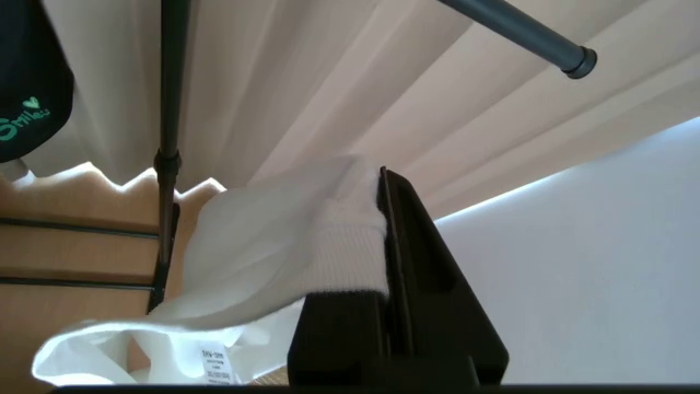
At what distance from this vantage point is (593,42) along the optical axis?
578 millimetres

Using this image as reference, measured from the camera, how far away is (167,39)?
263mm

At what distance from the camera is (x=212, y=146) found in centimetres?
102.1

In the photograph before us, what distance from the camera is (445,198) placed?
4.198ft

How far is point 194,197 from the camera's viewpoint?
1301 mm

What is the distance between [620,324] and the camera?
0.86m

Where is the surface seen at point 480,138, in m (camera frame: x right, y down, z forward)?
(0.332, -0.149, 0.888)

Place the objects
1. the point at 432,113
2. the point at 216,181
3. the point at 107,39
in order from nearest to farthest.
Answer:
1. the point at 107,39
2. the point at 432,113
3. the point at 216,181

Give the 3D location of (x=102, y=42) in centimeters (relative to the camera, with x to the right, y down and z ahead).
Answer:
(-43.4, -27.6, 62.3)

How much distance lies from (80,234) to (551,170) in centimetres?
145.0

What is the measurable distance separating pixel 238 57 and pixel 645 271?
1.02 metres

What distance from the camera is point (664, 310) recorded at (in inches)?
30.96

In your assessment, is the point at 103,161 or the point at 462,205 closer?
the point at 103,161

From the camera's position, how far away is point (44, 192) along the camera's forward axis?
1.09 m

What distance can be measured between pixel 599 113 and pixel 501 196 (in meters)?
0.48

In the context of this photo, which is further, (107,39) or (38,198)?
(38,198)

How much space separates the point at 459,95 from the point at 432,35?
0.18 metres

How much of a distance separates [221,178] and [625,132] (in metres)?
1.19

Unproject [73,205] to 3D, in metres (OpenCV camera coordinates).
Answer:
(-0.866, 0.022, 1.117)

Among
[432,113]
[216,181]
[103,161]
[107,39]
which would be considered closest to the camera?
[107,39]

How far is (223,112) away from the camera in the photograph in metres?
0.86

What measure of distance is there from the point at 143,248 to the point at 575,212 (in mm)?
1338

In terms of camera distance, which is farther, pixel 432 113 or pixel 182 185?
pixel 182 185
